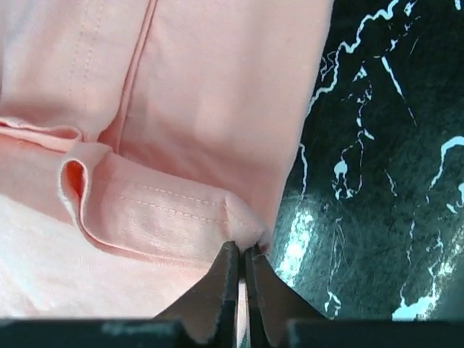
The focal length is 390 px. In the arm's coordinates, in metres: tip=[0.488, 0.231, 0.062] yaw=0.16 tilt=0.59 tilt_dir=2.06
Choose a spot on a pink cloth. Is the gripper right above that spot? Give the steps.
Pink cloth: at (116, 99)
Going straight down, the gripper lands at: (257, 219)
Error right in the picture ≈ -0.061 m
Error up in the picture ≈ 0.053 m
Picture right, in the arm's axes = (cos(yaw), sin(yaw)) = (cos(0.16), sin(0.16)) = (0.987, 0.159)
Picture up, in the arm's axes = (-sin(yaw), cos(yaw)) = (-0.159, 0.987)
Move = error right · picture right + error up · picture up = -0.061 · (0.987, 0.159) + 0.053 · (-0.159, 0.987) = (-0.069, 0.043) m
Target = tip + move = (0.488, 0.231) + (-0.069, 0.043) = (0.419, 0.274) m
Length of the move = √((-0.069)² + 0.043²) = 0.081 m
Lined up (within 0.02 m)? 0.081 ≥ 0.02, so no
